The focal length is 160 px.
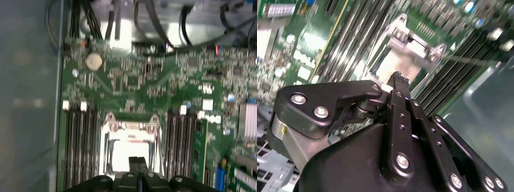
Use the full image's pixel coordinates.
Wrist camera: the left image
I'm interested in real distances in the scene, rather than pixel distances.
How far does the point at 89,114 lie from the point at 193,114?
0.125 m

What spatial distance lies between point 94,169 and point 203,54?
7.80 inches

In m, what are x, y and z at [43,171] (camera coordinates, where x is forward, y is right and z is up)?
(0.171, -0.092, -0.082)

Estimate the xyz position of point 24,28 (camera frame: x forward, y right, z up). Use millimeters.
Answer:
(127, -83, 54)

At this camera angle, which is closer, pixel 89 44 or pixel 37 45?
pixel 37 45

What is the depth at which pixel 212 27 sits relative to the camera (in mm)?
215

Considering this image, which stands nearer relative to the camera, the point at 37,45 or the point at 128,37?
the point at 37,45

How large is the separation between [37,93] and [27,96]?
0.052 ft

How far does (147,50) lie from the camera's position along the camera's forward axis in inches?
7.90

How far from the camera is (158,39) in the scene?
21.2 cm

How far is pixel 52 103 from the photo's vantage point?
0.601 feet

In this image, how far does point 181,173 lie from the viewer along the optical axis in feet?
0.650

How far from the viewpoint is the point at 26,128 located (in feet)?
0.447

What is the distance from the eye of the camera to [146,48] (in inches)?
7.90

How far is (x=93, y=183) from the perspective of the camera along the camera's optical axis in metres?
0.095

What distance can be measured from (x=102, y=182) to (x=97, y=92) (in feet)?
0.395

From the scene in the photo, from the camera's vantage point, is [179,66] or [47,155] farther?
[179,66]

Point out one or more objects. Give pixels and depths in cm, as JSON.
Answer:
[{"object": "cpu", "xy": [126, 150], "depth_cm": 19.2}]
